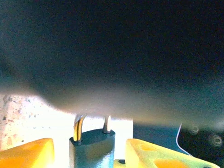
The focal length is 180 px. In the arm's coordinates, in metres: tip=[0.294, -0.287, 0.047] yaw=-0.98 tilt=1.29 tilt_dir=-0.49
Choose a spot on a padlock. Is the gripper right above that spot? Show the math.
Padlock: pixel (91, 157)
Going straight down, the gripper lands at: (89, 147)
Gap right in the image ≈ -0.006 m
Gap up in the image ≈ -0.002 m
Image right, in the arm's axes = (cos(yaw), sin(yaw)) = (cos(-0.98), sin(-0.98)) = (0.557, -0.830)
Image up, in the arm's axes = (-sin(yaw), cos(yaw)) = (0.830, 0.557)
Move = gap right × image right + gap up × image up = -0.006 × (0.557, -0.830) + (-0.002) × (0.830, 0.557) = (-0.005, 0.004) m
New position = tip + move = (0.294, -0.287) + (-0.005, 0.004) = (0.289, -0.283) m
Distance to move = √((-0.005)² + 0.004²) = 0.006 m
Lined up (within 0.02 m)? 0.006 < 0.02, so yes
